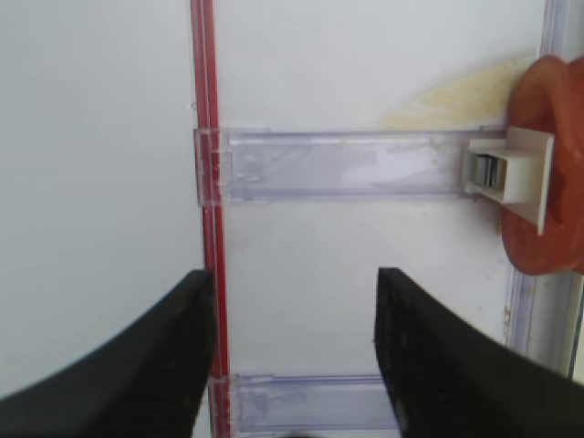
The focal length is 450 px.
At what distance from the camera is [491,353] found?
7.6cm

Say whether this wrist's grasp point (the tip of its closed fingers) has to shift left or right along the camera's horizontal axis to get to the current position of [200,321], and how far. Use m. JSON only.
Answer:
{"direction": "left", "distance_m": 0.022}

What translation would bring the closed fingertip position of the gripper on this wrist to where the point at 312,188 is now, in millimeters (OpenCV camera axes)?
(9, -33, 110)

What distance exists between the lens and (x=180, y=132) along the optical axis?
223 mm

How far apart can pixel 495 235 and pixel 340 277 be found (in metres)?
0.085

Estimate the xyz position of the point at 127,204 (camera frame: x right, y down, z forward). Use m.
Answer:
(-0.086, 0.004, 0.232)

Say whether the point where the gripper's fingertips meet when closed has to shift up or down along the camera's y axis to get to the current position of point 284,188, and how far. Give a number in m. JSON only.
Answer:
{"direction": "up", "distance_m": 0.033}

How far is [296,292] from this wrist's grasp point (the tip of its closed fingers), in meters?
0.127

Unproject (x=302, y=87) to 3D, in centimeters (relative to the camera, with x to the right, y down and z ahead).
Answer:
(0.4, -5.4, 21.9)

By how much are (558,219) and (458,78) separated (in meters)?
0.081

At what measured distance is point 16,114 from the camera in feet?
0.723

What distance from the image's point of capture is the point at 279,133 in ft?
0.735

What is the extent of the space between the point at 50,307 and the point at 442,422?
233mm

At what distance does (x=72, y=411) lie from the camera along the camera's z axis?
58 mm

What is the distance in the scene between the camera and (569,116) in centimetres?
17.2

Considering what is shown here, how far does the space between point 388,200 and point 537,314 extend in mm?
108

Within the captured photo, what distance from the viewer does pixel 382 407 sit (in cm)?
26.4

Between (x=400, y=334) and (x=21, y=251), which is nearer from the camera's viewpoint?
(x=400, y=334)

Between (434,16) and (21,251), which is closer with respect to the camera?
(434,16)

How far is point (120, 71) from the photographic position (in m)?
0.216

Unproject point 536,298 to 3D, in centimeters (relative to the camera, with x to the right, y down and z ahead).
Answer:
(13.3, 5.6, 24.7)

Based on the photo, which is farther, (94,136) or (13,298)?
(13,298)

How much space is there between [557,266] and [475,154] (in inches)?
2.37

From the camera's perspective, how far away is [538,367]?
72 millimetres

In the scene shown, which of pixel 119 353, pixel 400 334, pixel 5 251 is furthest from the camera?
pixel 5 251

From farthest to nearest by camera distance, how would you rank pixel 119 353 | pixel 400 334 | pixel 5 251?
1. pixel 5 251
2. pixel 400 334
3. pixel 119 353

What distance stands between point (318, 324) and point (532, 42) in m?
0.179
